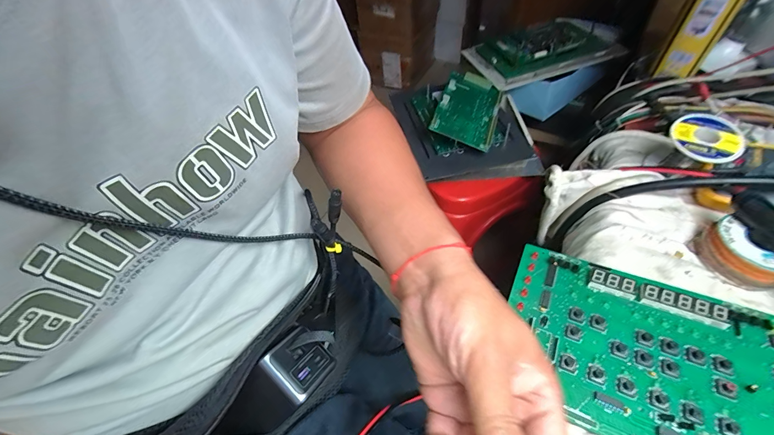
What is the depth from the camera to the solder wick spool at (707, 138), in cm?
36.5
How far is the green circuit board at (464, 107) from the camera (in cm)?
68.8
